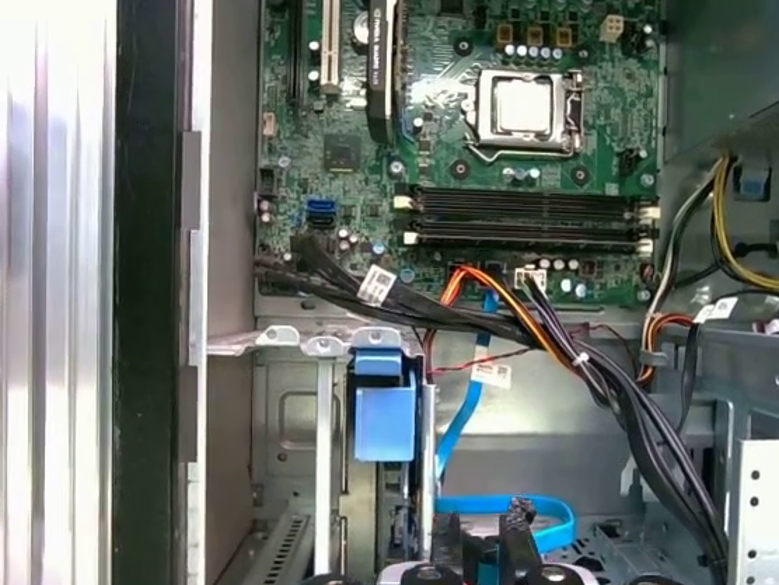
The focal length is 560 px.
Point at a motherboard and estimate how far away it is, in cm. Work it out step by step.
Position in the image: (456, 121)
Endpoints: (259, 133), (656, 142)
Size in the image = √((656 - 259)² + (142 - 133)²) = 397 px
True size ≈ 24.2 cm
Distance from the camera = focal length × true size / size in the image = 560 × 24.2 / 397 = 34.1 cm
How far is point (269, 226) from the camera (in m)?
0.33
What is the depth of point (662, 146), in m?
0.36
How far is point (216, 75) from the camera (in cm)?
25.6
